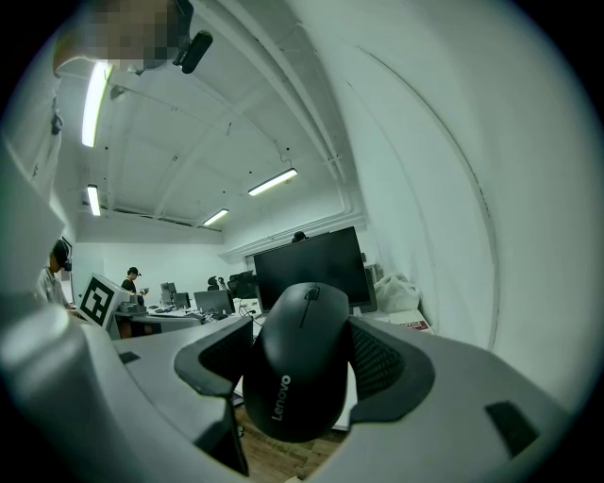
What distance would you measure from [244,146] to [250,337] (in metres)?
3.120

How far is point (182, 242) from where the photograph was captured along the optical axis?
4034 millimetres

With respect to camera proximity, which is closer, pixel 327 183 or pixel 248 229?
pixel 327 183

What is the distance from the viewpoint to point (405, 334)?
0.201 ft

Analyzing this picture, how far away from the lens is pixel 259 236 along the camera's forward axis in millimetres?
4350

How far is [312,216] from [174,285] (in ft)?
11.478

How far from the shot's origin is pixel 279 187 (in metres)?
3.699

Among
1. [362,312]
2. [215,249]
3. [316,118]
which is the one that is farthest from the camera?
[215,249]

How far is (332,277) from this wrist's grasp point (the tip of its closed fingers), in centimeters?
57.9

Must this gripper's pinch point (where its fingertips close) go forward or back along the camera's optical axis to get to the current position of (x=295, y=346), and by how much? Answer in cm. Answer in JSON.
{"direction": "back", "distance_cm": 2.5}

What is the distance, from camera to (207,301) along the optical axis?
4.483 feet

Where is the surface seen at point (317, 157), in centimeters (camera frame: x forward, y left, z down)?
(285.4, -33.6, -198.8)

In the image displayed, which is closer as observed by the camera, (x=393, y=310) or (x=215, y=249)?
(x=393, y=310)

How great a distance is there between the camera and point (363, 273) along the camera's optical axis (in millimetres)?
600

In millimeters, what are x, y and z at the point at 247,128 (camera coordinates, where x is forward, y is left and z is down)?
(1918, 917, -1985)

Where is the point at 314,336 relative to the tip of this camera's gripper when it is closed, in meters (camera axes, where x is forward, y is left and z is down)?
(-0.019, -0.015, 0.007)

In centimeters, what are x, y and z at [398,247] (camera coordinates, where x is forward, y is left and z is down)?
(93.5, -70.6, 0.6)

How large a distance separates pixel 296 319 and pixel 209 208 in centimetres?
508.3

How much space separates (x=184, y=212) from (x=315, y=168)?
4.268 metres

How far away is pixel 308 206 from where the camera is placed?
11.892 feet

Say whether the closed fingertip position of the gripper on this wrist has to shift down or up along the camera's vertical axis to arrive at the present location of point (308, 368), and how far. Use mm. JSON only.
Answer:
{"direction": "down", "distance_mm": 19}

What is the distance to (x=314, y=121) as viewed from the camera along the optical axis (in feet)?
5.256

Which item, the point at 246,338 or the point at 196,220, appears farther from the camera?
the point at 196,220

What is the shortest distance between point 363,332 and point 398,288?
743 millimetres

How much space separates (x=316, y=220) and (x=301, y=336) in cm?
342.8

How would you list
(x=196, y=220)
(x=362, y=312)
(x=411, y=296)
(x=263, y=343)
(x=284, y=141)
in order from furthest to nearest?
(x=196, y=220), (x=284, y=141), (x=362, y=312), (x=411, y=296), (x=263, y=343)

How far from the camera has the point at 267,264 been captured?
81.8 centimetres
